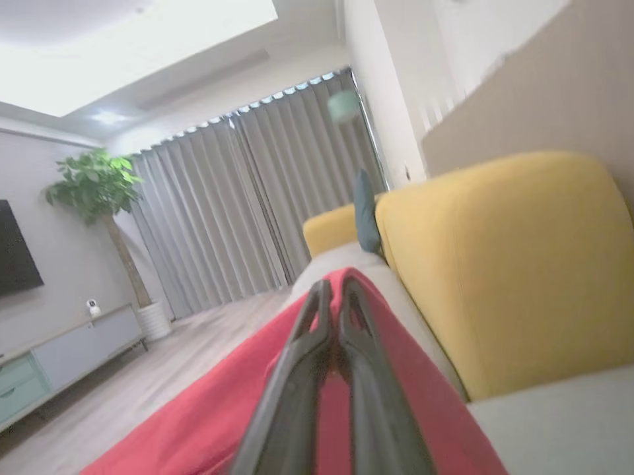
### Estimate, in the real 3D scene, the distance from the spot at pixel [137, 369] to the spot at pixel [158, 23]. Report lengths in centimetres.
It comes to 262.8 centimetres.

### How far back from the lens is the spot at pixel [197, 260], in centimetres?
Somewhere near 406.3 centimetres.

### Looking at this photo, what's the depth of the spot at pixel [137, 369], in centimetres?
The camera is 256.4 centimetres from the spot at pixel [137, 369].

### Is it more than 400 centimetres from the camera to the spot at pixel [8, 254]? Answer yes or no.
no

